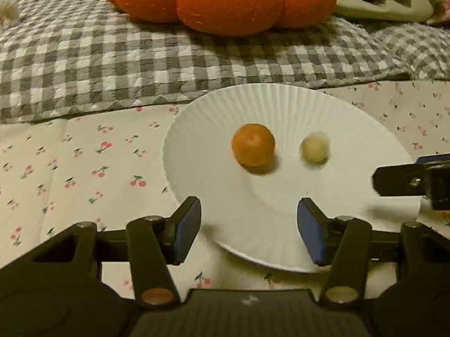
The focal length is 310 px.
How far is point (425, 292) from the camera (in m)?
0.055
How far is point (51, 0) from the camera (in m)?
0.546
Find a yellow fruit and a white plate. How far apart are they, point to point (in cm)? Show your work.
Yellow fruit: pixel (252, 144), depth ≈ 25.7 cm
White plate: pixel (247, 211), depth ≈ 22.5 cm
Gap in the image plane ≈ 4.8 cm
Depth gap = 25.7 - 22.5 = 3.2 cm
Straight-line distance = √(gap in the image plane² + depth gap²) = √(4.8² + 3.2²) = 5.8 cm
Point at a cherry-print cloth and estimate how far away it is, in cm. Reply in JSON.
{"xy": [4, 188], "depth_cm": 22.8}
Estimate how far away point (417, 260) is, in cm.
6.8
